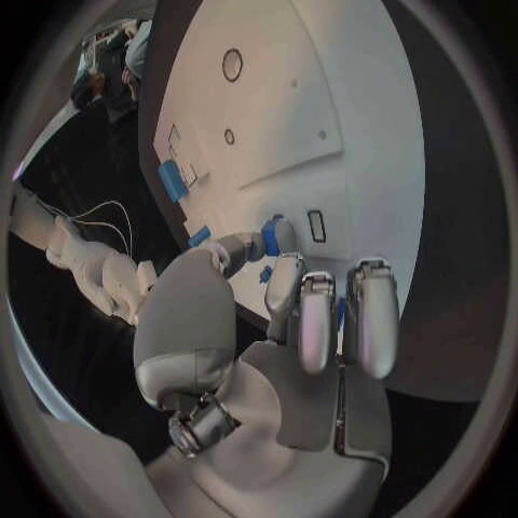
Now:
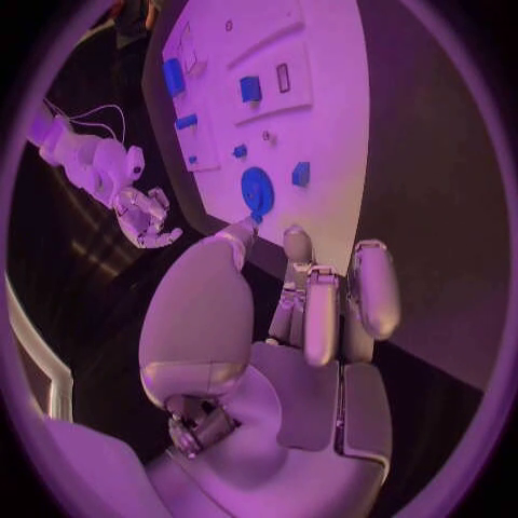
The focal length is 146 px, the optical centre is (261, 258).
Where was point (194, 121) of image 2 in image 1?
[207, 234]
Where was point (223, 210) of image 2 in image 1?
[250, 303]
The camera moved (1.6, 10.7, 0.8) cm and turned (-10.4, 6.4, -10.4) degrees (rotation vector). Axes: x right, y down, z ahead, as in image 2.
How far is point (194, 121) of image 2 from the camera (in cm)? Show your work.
Same point in image 1: (207, 234)
Lens distortion: too large to triangulate
Estimated depth ≈ 20.2 cm
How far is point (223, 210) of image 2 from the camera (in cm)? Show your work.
Same point in image 1: (250, 303)
Lens distortion: too large to triangulate
Estimated depth ≈ 34.3 cm
